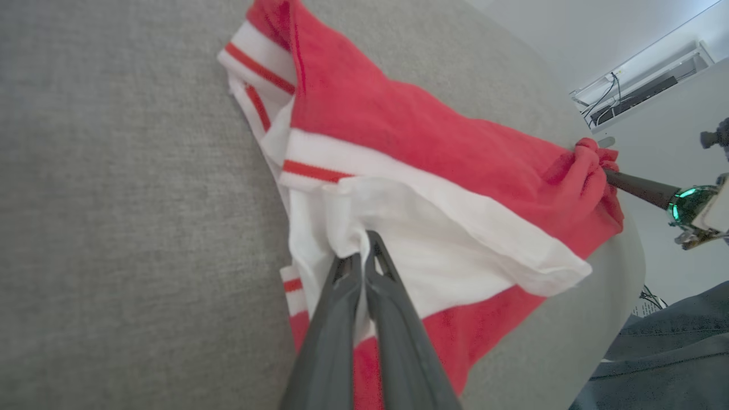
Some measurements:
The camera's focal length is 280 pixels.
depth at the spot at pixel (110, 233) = 0.090 meters.
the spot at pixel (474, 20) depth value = 0.358 meters.
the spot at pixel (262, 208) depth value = 0.116 meters.
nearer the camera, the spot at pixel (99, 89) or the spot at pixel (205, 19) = The spot at pixel (99, 89).
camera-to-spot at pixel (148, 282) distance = 0.090 meters.
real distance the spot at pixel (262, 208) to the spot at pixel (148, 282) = 0.045 meters.
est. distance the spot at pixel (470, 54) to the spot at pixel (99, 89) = 0.331 meters.
